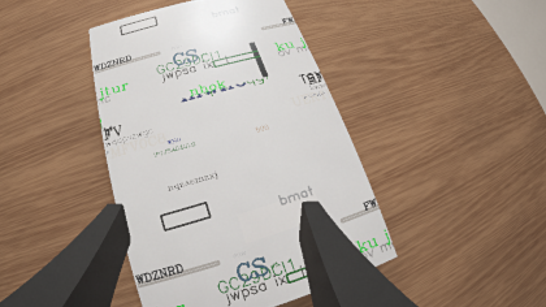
The estimated depth of the book located at (224, 156) from the camera is 199 millimetres.
The point at (503, 194) sits 242 millimetres from the camera.
The depth of the point at (155, 267) is 173 millimetres.
